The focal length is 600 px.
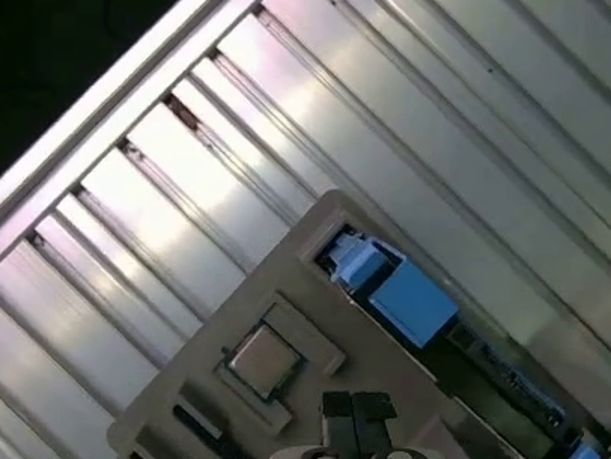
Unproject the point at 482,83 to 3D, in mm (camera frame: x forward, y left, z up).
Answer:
(378, -114, 94)

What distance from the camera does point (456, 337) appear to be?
0.222 m

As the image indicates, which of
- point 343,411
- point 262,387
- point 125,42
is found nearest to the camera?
point 343,411

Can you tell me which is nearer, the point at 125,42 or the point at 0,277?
the point at 0,277

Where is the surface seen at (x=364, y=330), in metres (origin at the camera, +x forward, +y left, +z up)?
(0.369, -0.036, -0.061)

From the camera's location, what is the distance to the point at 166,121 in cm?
37.2

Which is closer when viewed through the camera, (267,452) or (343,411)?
(343,411)

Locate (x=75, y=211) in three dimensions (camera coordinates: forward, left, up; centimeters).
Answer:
(37.3, 14.3, 1.1)

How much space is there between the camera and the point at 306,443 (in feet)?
1.202

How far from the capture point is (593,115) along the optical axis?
379 mm

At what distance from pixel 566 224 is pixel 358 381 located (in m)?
0.166

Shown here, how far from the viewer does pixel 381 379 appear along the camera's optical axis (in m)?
0.371

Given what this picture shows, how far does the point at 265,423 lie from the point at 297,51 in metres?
0.229

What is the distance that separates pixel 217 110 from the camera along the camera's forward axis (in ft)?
1.227

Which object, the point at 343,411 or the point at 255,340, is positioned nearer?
the point at 343,411

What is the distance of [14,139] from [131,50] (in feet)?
3.061

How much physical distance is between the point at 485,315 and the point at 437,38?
0.589ft

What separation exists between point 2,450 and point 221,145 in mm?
231

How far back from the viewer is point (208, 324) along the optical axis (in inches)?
14.50

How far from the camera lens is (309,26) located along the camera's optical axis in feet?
1.226

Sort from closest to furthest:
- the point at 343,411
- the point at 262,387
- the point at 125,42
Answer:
1. the point at 343,411
2. the point at 262,387
3. the point at 125,42

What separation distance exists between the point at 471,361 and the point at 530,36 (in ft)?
0.813

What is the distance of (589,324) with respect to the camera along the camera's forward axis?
38.2 centimetres
